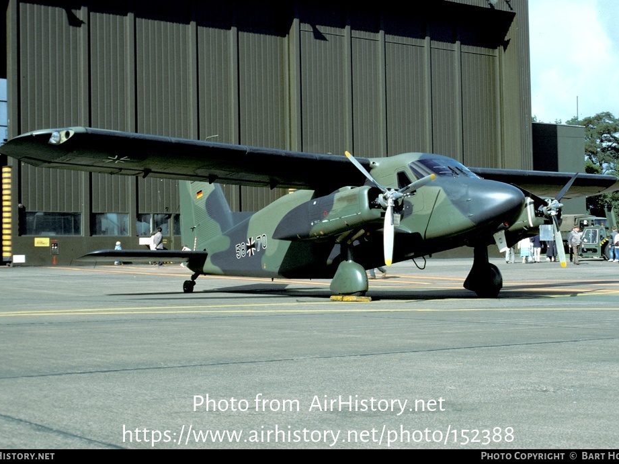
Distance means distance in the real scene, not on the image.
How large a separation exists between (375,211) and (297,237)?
2.34 m

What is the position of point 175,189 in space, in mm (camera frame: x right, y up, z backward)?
(-9145, 2927, -52767)

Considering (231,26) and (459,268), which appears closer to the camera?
(459,268)

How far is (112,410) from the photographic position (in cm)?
488

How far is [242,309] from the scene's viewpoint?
13827mm

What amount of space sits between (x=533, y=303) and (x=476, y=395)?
9.70m

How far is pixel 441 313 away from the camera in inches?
496

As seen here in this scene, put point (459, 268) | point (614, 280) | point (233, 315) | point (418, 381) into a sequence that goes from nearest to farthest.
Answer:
1. point (418, 381)
2. point (233, 315)
3. point (614, 280)
4. point (459, 268)

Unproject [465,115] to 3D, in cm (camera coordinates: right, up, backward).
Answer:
(1255, 935, -6211)

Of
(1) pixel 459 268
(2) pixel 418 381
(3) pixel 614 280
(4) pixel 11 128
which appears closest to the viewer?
(2) pixel 418 381

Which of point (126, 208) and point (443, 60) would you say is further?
point (443, 60)

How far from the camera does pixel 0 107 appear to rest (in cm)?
6280

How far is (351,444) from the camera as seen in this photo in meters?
4.07

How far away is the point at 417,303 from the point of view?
15125 mm

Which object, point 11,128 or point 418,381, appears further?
point 11,128

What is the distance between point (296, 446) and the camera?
13.2 feet

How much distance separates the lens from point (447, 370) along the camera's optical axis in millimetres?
6514

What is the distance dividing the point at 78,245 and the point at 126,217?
371 cm

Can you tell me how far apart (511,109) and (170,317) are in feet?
181

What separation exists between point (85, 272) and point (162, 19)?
75.8 feet

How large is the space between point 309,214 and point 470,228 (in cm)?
354

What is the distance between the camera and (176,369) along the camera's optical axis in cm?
663

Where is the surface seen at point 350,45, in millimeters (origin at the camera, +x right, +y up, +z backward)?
(3050, 13842, -57499)
